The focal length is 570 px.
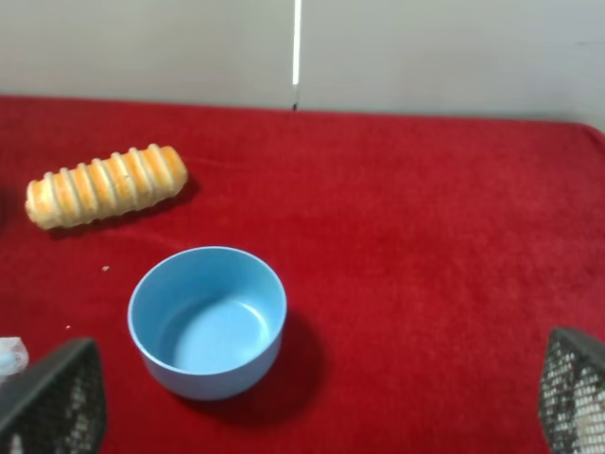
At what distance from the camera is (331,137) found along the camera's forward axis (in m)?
0.642

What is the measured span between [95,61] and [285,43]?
0.706ft

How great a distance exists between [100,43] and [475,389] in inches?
20.57

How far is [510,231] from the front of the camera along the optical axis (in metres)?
0.554

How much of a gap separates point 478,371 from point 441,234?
0.476ft

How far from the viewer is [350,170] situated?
60.5 centimetres

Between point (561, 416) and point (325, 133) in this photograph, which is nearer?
point (561, 416)

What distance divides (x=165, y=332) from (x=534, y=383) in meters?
0.285

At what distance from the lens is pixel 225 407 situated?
1.367 feet

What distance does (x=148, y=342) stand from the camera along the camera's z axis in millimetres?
427

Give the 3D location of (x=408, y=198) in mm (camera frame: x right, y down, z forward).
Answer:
(105, -30, 580)

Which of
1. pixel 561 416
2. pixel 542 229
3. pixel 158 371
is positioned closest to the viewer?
pixel 561 416

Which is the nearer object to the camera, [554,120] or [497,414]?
[497,414]

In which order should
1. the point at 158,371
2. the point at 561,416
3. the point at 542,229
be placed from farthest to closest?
the point at 542,229
the point at 158,371
the point at 561,416

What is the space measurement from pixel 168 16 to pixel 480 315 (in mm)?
440

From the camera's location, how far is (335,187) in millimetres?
585

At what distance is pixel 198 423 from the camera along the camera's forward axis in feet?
1.337

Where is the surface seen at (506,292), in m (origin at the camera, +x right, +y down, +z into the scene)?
(0.174, 0.056, 0.501)

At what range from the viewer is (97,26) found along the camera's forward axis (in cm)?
62.8

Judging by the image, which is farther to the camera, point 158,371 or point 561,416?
point 158,371

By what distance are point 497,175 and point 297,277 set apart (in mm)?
256

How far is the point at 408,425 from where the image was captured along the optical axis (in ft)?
1.358

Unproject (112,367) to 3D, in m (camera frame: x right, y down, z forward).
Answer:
(-0.144, 0.104, 0.435)
